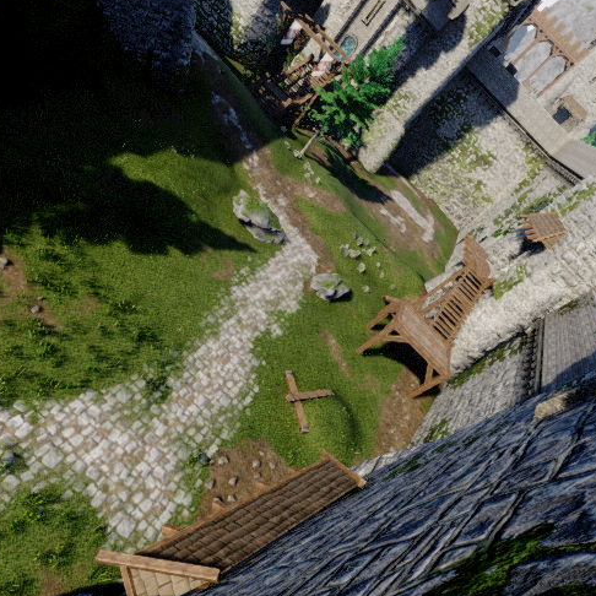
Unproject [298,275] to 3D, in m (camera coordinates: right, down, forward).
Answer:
(-0.03, -1.39, 24.31)

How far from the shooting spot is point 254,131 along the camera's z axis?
30337 millimetres

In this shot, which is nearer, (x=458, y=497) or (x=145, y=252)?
(x=458, y=497)

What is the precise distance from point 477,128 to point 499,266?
29.7 m

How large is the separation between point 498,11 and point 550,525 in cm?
4982

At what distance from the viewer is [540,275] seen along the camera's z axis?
22.6m

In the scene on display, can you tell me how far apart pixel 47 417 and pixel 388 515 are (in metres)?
10.3

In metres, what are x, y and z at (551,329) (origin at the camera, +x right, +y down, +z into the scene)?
(12.65, 1.59, 20.33)

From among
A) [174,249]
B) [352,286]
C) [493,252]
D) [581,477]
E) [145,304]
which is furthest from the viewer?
[493,252]

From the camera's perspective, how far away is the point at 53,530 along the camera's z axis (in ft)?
31.1

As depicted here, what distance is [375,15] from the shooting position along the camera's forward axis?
39492 mm

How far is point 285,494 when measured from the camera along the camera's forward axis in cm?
861

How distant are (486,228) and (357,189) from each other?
17.6 meters

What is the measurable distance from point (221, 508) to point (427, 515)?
5.66m

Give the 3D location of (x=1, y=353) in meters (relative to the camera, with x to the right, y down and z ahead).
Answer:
(-8.72, 1.64, 11.08)

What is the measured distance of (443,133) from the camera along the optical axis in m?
52.1

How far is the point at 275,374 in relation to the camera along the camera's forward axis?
58.6 feet

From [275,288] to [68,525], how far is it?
1447cm

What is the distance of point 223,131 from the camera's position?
2717 cm

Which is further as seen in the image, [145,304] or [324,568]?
[145,304]

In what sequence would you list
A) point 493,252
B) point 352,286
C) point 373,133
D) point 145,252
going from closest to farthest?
point 145,252 < point 352,286 < point 493,252 < point 373,133

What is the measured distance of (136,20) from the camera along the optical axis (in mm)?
19487

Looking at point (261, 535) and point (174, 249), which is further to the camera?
point (174, 249)
